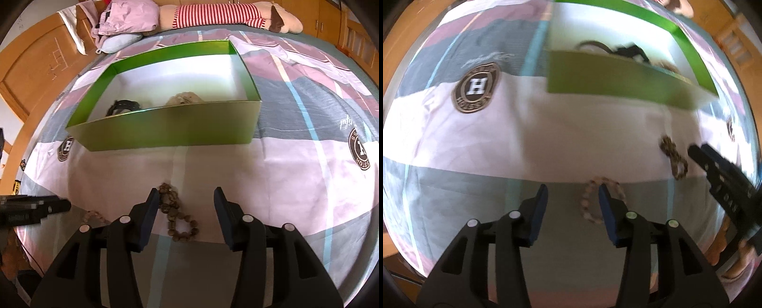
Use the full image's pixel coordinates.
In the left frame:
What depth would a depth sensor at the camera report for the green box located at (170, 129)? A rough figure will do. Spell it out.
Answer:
seventeen centimetres
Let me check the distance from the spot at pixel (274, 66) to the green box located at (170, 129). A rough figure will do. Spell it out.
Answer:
thirty centimetres
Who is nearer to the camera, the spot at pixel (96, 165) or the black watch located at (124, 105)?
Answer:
the black watch located at (124, 105)
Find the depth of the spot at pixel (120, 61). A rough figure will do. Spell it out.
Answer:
twenty-six centimetres
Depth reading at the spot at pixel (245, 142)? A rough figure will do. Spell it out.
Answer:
eighteen centimetres
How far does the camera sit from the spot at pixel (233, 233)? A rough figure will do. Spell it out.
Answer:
seven centimetres
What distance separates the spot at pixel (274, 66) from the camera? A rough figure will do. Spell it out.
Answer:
twenty-five centimetres
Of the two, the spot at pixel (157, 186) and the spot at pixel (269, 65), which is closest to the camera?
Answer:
the spot at pixel (157, 186)
